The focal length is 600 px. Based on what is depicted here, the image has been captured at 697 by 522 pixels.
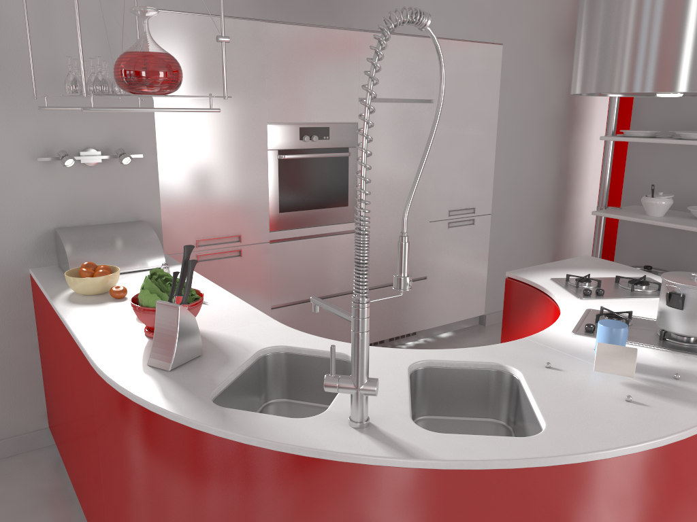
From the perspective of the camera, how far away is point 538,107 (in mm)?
4436

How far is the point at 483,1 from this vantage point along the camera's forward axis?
3922mm

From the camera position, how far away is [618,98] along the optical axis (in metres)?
4.19

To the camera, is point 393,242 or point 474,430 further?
point 393,242

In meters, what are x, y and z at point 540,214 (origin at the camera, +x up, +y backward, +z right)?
(0.36, -4.71, 1.50)

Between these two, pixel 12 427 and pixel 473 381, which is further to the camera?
pixel 12 427

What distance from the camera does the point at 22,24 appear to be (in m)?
2.51

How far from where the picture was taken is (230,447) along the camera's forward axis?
1.38 meters

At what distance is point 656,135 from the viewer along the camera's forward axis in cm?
398

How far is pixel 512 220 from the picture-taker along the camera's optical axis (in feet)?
14.9

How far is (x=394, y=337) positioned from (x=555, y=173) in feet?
6.10

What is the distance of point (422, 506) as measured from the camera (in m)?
1.29

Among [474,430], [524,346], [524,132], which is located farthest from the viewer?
[524,132]

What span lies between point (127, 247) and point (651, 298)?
2205mm

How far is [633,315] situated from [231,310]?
1443mm

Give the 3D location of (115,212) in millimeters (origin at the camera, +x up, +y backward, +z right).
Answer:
(232, -2882, -1113)

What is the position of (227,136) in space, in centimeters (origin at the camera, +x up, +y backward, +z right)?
(64, -312, -63)

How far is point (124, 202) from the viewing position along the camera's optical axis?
9.50 ft

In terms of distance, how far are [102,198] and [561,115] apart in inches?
134

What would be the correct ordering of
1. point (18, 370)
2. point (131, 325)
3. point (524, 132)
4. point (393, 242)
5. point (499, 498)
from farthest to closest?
point (524, 132), point (393, 242), point (18, 370), point (131, 325), point (499, 498)

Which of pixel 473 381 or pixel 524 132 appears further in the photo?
pixel 524 132

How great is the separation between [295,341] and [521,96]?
3.13m

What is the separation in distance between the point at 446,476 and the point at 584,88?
4.56ft
